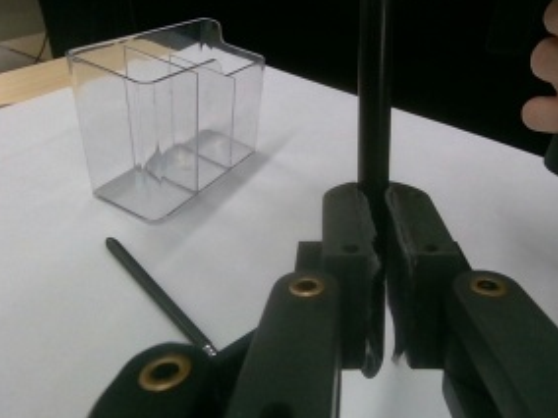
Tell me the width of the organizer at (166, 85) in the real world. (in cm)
13.1 cm

